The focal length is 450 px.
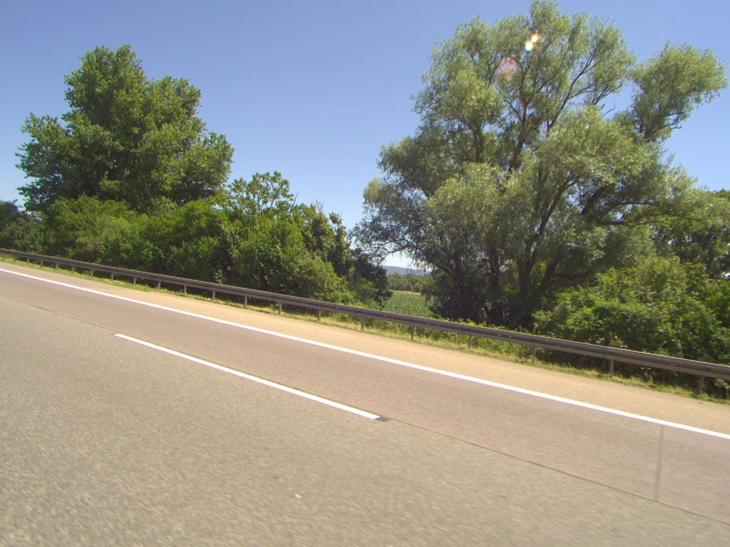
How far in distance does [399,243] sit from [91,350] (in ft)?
70.4

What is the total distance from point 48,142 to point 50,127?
2686 mm

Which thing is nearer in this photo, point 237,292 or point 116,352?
point 116,352

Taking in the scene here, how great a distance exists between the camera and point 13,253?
30.5 metres

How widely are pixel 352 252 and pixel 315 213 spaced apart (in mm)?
3547

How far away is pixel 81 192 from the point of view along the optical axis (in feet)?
136

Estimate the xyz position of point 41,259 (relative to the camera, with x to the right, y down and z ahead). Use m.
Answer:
(-19.72, -0.80, 28.18)

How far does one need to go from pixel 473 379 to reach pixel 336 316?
10126 mm

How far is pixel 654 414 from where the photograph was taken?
7458 millimetres

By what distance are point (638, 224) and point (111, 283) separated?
25.9 metres

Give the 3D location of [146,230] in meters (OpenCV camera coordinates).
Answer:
(-12.73, -2.40, 26.83)

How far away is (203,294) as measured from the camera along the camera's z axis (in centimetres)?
2277

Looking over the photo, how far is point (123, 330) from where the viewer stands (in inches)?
368

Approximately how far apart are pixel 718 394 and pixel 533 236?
11.4m

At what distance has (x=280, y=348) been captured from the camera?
9.56 m

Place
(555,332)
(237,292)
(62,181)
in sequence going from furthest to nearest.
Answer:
(62,181) → (237,292) → (555,332)

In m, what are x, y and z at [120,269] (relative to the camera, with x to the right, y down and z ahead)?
(-12.59, -0.18, 23.69)

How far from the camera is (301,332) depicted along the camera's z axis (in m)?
12.8

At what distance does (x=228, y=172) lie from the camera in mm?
45991

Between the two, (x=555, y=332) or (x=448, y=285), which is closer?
(x=555, y=332)

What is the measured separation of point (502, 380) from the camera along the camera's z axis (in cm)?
905

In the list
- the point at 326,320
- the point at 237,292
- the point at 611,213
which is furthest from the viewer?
the point at 611,213
